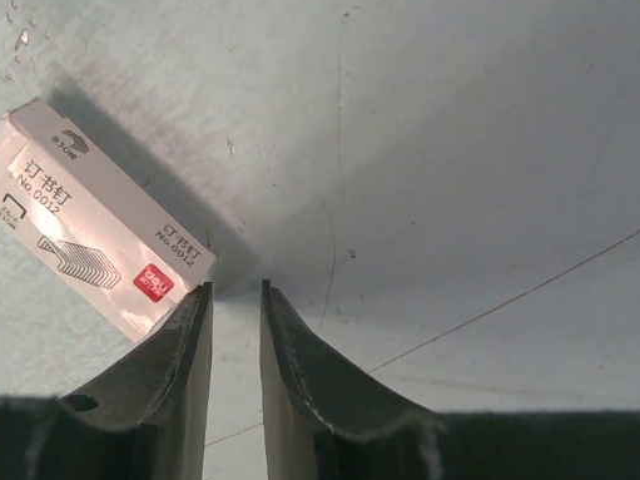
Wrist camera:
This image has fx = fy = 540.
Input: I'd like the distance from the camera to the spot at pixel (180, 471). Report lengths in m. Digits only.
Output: 0.074
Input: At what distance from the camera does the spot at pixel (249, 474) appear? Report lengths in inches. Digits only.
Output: 7.2
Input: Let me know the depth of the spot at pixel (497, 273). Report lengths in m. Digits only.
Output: 0.142
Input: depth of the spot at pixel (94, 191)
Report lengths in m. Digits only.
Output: 0.126
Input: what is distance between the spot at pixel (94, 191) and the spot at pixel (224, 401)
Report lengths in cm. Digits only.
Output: 8.1
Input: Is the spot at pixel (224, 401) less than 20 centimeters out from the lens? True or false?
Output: true
